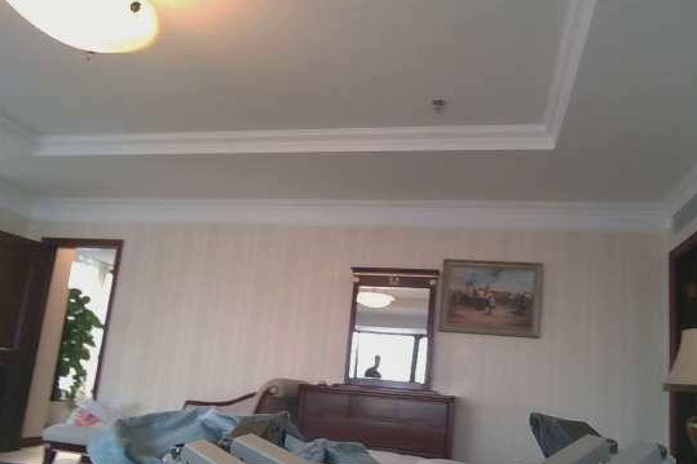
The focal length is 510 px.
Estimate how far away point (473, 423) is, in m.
3.977
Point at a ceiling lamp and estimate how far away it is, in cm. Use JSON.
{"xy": [91, 21], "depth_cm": 191.9}
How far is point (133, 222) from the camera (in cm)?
482.9
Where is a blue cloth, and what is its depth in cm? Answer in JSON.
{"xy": [128, 451], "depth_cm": 73.4}
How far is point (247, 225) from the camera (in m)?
4.614
